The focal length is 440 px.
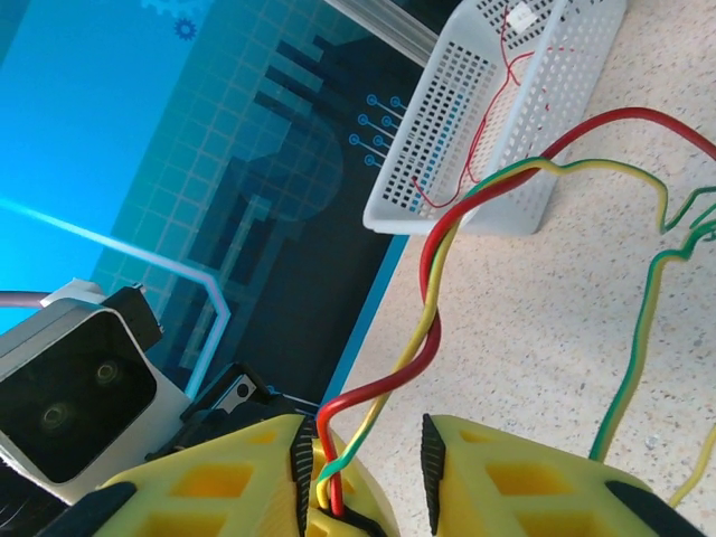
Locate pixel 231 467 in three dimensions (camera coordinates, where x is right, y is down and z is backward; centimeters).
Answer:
(-2.1, 3.2, -7.1)

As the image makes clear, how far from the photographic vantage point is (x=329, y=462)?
0.12 metres

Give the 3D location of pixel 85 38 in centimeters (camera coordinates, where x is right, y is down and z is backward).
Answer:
(-37.1, -31.7, -58.6)

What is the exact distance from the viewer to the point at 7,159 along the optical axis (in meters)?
0.57

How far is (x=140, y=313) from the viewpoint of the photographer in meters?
0.16

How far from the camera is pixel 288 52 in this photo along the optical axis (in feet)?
2.22

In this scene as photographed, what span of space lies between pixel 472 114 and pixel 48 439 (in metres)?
0.63

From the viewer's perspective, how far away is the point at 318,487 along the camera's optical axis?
4.80 inches

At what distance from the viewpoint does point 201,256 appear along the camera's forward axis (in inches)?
26.58

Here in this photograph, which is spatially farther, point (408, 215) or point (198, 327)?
point (198, 327)

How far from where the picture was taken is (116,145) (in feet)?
2.02

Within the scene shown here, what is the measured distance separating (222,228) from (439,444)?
0.65 meters

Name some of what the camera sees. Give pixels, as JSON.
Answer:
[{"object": "twisted red cable", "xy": [432, 342]}]

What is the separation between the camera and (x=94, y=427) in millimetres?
136

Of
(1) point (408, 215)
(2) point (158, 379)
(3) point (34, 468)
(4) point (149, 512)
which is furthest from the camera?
(1) point (408, 215)

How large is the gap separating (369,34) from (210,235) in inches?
16.45

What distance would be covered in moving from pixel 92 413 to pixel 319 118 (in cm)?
64.4
